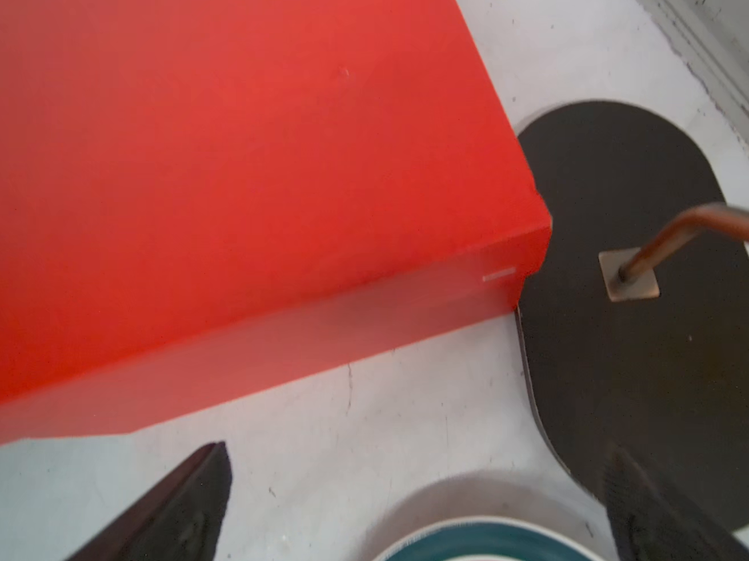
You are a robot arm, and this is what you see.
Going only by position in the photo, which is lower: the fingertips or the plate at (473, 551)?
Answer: the plate at (473, 551)
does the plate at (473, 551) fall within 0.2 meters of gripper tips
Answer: yes
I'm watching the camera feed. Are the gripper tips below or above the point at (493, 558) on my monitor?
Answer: above
